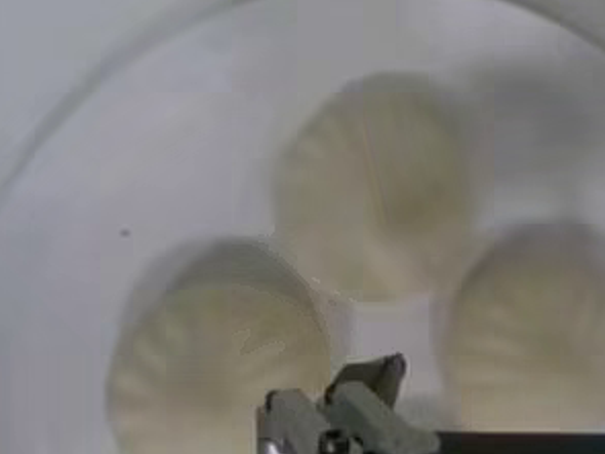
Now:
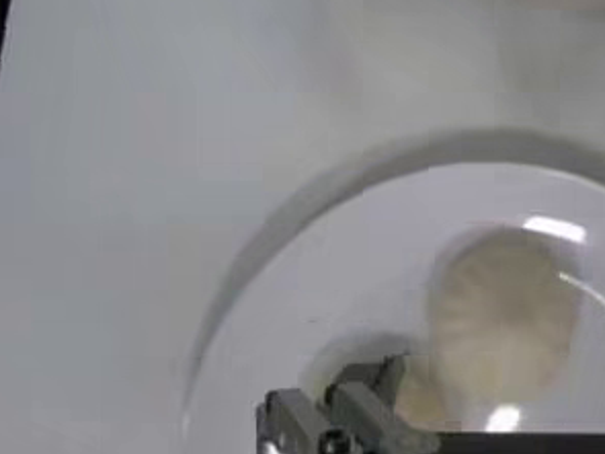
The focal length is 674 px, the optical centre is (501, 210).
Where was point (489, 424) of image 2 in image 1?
[384, 336]
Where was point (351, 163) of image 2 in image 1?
[154, 24]
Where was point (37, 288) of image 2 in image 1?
out of view
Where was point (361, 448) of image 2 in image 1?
on the gripper
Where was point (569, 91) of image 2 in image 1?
out of view
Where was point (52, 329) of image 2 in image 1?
out of view
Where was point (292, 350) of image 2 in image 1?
[98, 272]
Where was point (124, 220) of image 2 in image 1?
out of view
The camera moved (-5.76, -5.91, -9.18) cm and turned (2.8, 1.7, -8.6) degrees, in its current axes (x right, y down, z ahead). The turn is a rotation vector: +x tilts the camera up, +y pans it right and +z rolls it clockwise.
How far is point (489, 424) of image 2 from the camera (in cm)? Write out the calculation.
Same point in image 1: (384, 336)
Lens distortion: small
Corrected for the turn = (384, 336) rotated by (-2.8, -1.7, 8.6) degrees = (342, 350)
Parallax in x = 342 - 489 = -147 px
Pixels from centre = 342 - 501 = -159 px
Depth = (focal length × move right - pixels from centre × move ahead) / parallax = (674 × (-5.76) - (-159) × (-9.18)) / (-147) = (-3882.24 - 1459.62) / (-147) = -5341.86 / (-147) = 36.3 cm
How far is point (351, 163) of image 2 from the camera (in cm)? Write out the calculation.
Same point in image 1: (154, 24)
Lens distortion: small
Corrected for the turn = (154, 24) rotated by (-2.8, -1.7, 8.6) degrees = (163, 5)
Parallax in x = 163 - 351 = -188 px
Pixels from centre = 163 - 501 = -338 px
Depth = (focal length × move right - pixels from centre × move ahead) / parallax = (674 × (-5.76) - (-338) × (-9.18)) / (-188) = (-3882.24 - 3102.84) / (-188) = -6985.08 / (-188) = 37.2 cm
